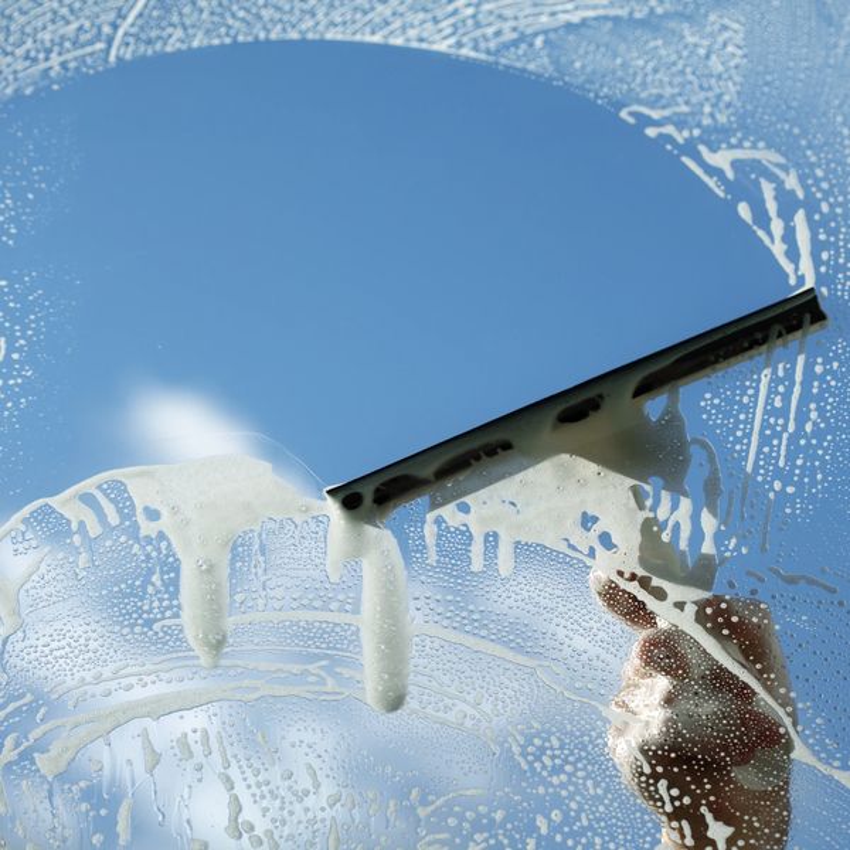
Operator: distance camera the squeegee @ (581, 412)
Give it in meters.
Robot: Around 0.892 m
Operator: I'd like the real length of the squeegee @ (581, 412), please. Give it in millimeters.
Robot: Around 290 mm
